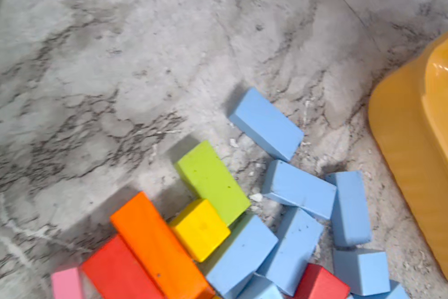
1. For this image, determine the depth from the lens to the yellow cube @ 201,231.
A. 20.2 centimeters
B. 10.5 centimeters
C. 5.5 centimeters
A.
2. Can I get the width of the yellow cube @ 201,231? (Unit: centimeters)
3.0 centimeters
